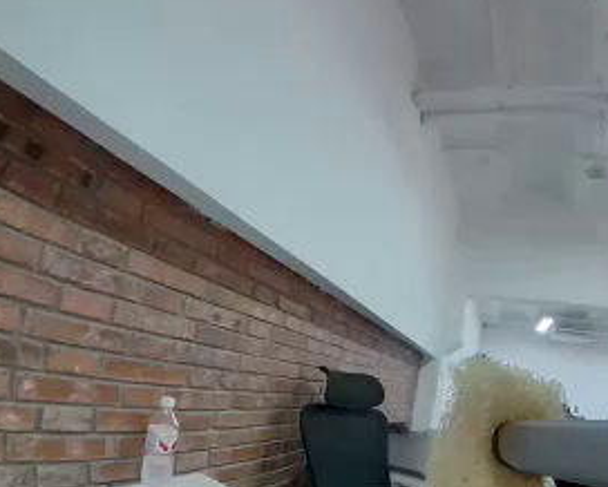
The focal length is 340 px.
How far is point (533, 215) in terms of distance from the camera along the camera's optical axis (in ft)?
9.561

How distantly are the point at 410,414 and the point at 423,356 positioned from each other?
573 millimetres

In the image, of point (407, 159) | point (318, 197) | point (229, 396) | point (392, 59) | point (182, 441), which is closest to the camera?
point (182, 441)

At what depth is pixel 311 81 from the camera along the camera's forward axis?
3.604 feet

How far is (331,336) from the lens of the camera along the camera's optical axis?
150.3 centimetres

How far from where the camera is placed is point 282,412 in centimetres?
117.6

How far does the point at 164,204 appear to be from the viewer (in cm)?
83.5

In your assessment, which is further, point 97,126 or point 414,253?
point 414,253

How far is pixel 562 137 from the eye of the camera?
2.141m

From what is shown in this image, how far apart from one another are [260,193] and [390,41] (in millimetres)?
1308

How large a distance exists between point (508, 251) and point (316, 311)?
2489 millimetres

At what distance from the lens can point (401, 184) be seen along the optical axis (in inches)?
72.53

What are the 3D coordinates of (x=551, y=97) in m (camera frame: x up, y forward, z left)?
(0.882, 1.543, -1.278)

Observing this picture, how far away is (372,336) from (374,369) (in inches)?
9.56

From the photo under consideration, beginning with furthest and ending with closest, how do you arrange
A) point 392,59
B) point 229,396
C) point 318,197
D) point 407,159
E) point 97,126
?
point 407,159
point 392,59
point 318,197
point 229,396
point 97,126

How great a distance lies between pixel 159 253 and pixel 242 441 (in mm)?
643

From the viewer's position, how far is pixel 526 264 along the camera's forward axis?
2.811 m

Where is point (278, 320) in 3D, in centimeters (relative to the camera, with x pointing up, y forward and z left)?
(-26.7, 118.3, 9.5)

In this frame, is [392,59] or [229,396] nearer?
[229,396]

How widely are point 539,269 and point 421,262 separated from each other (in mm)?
1498

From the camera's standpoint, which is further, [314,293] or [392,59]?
[392,59]

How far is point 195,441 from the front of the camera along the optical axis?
2.753 feet

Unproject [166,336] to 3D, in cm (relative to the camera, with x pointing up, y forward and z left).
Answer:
(-21.6, 81.4, 34.6)
